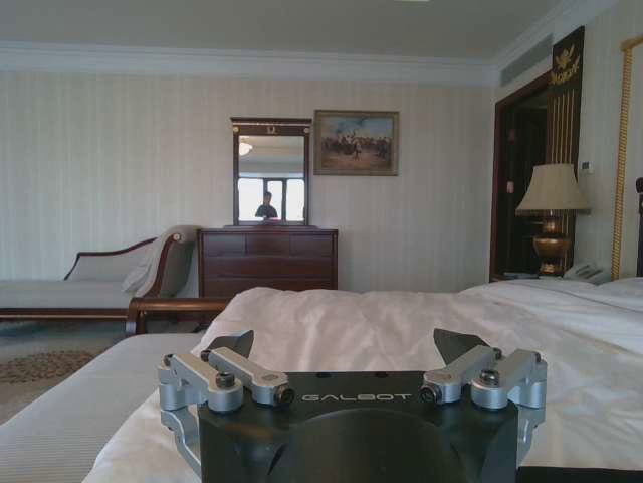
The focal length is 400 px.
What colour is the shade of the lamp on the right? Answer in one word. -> Beige
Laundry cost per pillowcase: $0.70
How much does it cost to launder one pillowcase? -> $0.70
I want to know how far the white duvet at (402,312) is from the camera. Measure in m. -> Approx. 1.38 m.
How big is the depth gap between the spot at pixel (226,138) and the spot at pixel (51,459)? Measure in m. -> Approx. 2.87 m.
Is the spot at pixel (383,111) less than 1.8 m out from the lens? (Y/N) -> N.
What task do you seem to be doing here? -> Possibly making or tidying the bed
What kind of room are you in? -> A bedroom, perhaps in a hotel
